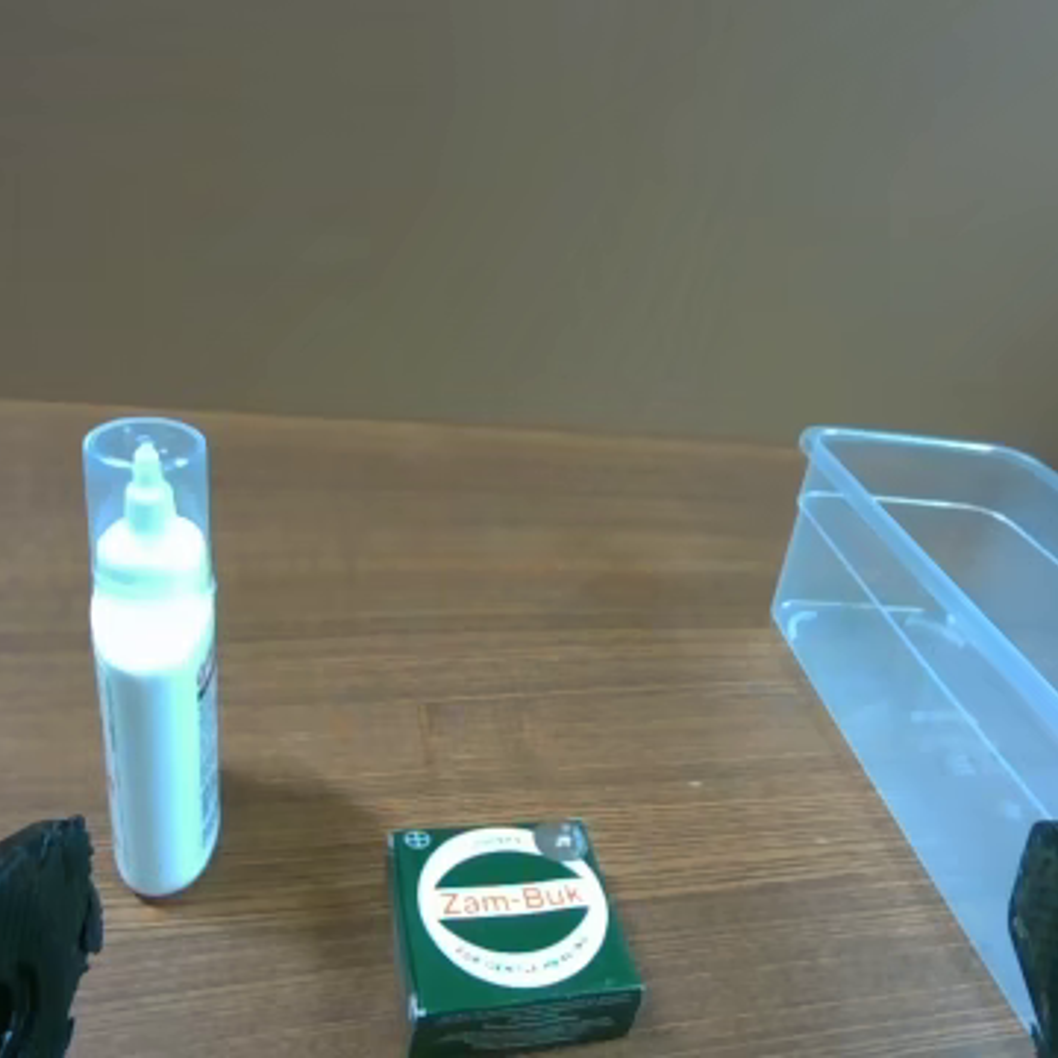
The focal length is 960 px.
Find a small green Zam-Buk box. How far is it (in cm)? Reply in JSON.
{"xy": [521, 983], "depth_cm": 25.6}
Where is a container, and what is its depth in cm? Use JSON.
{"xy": [980, 753], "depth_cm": 32.0}
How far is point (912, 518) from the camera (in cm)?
48.0
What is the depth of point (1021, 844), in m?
0.30
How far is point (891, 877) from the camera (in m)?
0.35
